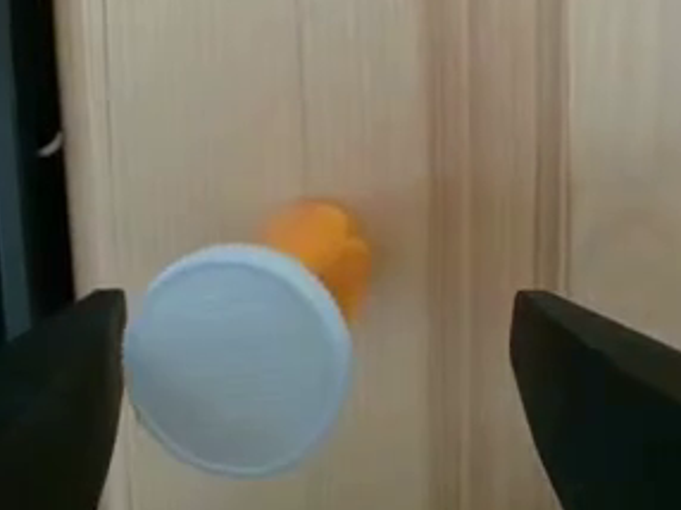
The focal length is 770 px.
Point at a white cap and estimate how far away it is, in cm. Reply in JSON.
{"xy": [244, 356], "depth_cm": 9.1}
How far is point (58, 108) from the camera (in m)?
0.150
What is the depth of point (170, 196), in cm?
14.3
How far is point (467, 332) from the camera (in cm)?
13.1
